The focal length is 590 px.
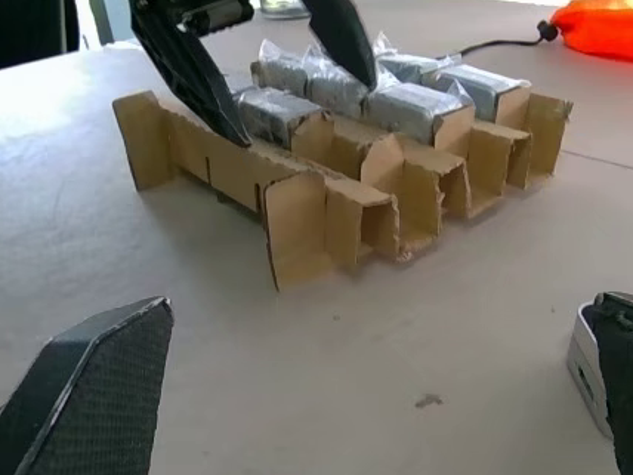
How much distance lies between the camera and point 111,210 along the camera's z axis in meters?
0.31

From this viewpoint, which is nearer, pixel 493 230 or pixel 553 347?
pixel 553 347

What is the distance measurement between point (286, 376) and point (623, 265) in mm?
142

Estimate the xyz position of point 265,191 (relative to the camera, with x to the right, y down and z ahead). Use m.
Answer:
(-0.018, -0.016, 0.211)

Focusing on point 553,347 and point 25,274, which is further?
point 25,274

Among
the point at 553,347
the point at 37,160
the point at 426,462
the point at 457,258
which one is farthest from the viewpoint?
the point at 37,160

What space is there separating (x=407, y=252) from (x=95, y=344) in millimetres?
181

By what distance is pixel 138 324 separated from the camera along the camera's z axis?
86 millimetres

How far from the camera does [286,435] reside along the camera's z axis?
0.17 metres

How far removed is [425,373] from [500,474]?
0.143 ft

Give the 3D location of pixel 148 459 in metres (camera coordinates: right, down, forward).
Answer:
(-0.026, 0.034, 0.089)

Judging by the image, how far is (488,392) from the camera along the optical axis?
17.9 centimetres

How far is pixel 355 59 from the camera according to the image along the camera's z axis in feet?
0.90

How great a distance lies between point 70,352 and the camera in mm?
71

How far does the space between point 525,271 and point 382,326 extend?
0.219ft

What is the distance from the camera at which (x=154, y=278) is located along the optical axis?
9.78 inches

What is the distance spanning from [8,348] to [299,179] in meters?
0.12

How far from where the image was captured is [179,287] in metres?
0.24

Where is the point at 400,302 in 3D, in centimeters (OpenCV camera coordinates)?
(3.2, 2.5, 22.3)

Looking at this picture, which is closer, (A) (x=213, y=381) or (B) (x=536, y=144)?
(A) (x=213, y=381)

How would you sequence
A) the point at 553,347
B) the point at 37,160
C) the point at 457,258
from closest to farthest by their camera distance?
1. the point at 553,347
2. the point at 457,258
3. the point at 37,160

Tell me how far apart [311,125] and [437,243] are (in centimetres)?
7.8

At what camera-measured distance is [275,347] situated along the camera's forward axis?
0.20 m
